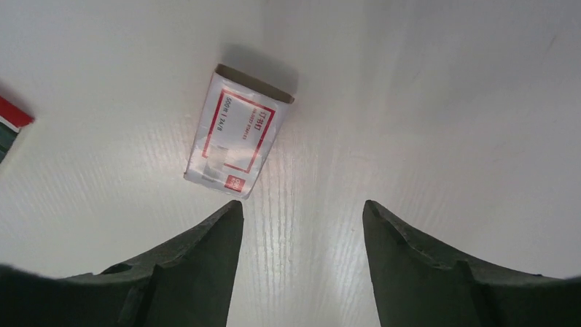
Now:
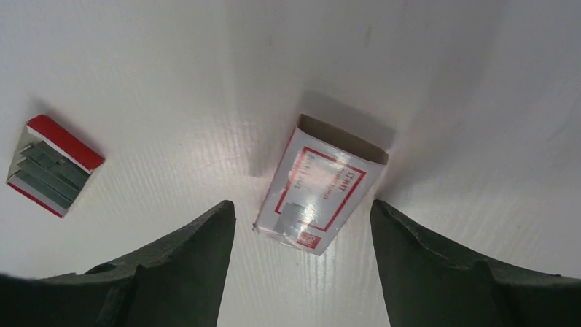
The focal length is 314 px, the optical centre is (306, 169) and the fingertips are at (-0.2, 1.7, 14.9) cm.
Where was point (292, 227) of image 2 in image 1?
[219, 171]
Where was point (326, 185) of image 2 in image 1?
[243, 125]
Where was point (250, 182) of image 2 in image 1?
[177, 127]
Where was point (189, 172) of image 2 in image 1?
[120, 126]
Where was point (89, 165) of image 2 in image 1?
[16, 123]
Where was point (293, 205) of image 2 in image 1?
[218, 148]
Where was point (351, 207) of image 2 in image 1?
[267, 146]
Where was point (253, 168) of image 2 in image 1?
[178, 114]
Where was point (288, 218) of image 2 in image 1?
[214, 162]
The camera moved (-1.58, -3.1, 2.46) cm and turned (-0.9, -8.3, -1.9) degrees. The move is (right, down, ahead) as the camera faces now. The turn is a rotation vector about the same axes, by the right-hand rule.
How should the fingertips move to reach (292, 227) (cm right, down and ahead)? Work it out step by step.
Match in image 1: (219, 171)
Lens distortion: small
With the camera's turn undone = (219, 171) rotated by (0.9, 8.3, 1.9) degrees = (266, 164)
Shift in y = 164 - 227 = -63 px
Pixels from centre = 164 - 169 = -5 px
Depth = (focal length * move down - pixels from centre * move ahead) / shift = (314 * (-3.1) - (-5) * 2.46) / (-63) = (-973.4 - (-12.3)) / (-63) = -961.1 / (-63) = 15.3 cm
Right of the camera = (x - centre x) * depth / focal length = (292 - 306) * 15.3 / 314 = -0.7 cm
Down from the camera = (y - centre y) * depth / focal length = (227 - 169) * 15.3 / 314 = 2.8 cm
Offset = (right, down, depth) - fingertips = (-0.7, 2.8, 15.3) - (-0.2, 1.7, 14.9) = (-0.5, 1.1, 0.4) cm
Between the fingers? yes
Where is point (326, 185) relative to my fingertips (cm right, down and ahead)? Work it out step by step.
Match in image 1: (243, 125)
Lens distortion: small
With the camera's turn undone = (243, 125) rotated by (0.9, 8.3, 1.9) degrees = (291, 119)
Shift in y = 119 - 185 = -66 px
Pixels from centre = 119 - 169 = -50 px
Depth = (focal length * move down - pixels from centre * move ahead) / shift = (314 * (-3.1) - (-50) * 2.46) / (-66) = (-973.4 - (-123)) / (-66) = -850.4 / (-66) = 12.9 cm
Right of the camera = (x - centre x) * depth / focal length = (326 - 306) * 12.9 / 314 = 0.8 cm
Down from the camera = (y - centre y) * depth / focal length = (185 - 169) * 12.9 / 314 = 0.7 cm
Offset = (right, down, depth) - fingertips = (0.8, 0.7, 12.9) - (-0.2, 1.7, 14.9) = (1.0, -1.0, -2.0) cm
Between the fingers? no
